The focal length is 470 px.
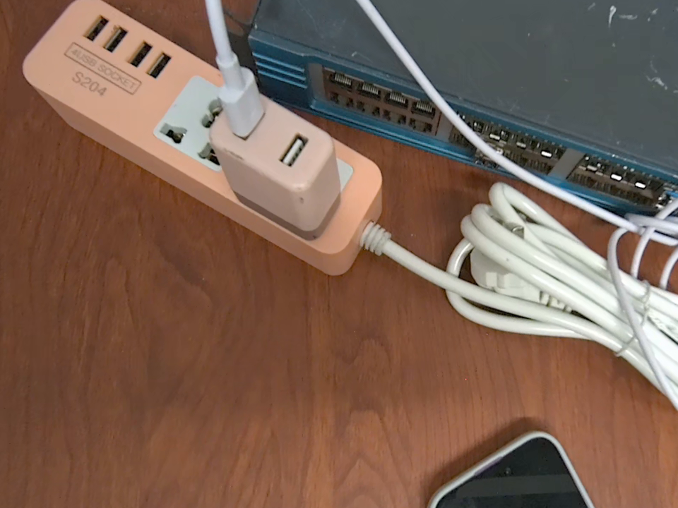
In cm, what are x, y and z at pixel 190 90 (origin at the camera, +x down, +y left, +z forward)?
(-6.7, 6.3, 24.7)

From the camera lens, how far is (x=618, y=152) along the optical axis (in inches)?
8.34

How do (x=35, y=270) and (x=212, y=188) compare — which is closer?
(x=212, y=188)

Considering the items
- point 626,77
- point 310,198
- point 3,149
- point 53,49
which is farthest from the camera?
point 3,149

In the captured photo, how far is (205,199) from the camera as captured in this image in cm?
25.5

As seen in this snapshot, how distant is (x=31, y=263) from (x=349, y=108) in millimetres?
165

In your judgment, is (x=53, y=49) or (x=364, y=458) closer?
(x=364, y=458)

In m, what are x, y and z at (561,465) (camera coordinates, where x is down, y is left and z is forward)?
(0.096, -0.107, 0.204)

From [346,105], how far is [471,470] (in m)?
0.18

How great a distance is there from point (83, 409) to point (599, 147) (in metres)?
0.27

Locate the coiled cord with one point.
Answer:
[609, 315]

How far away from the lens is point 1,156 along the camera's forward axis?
0.916 feet

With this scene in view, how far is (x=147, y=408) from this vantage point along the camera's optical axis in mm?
238

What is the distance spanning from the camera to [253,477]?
225 mm

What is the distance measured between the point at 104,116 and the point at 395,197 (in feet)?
0.43

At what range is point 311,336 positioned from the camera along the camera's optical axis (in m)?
0.24

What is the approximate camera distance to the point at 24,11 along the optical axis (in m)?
0.30

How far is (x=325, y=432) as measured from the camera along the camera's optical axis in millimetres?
227
